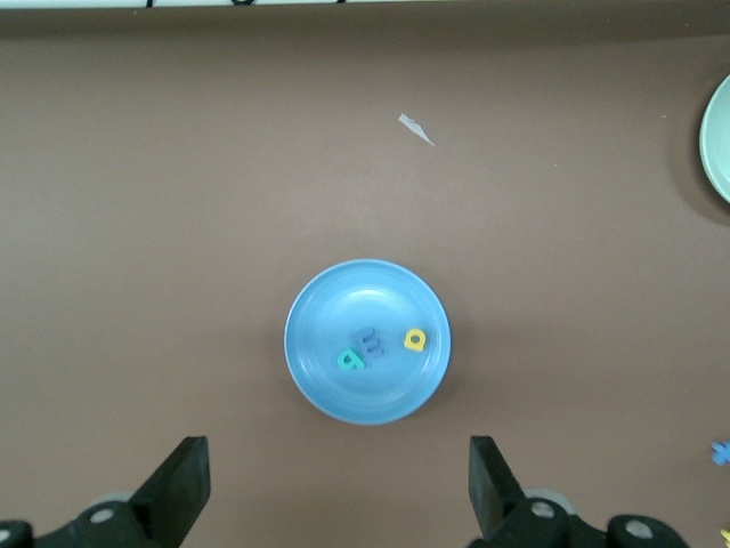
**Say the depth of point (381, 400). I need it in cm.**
54.2 cm

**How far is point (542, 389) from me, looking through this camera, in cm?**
54.5 cm

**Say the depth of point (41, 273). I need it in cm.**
56.5 cm

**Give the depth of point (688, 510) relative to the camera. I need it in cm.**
54.5 cm

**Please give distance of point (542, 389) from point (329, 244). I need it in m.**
0.319 m

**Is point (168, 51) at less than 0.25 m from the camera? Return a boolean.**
false

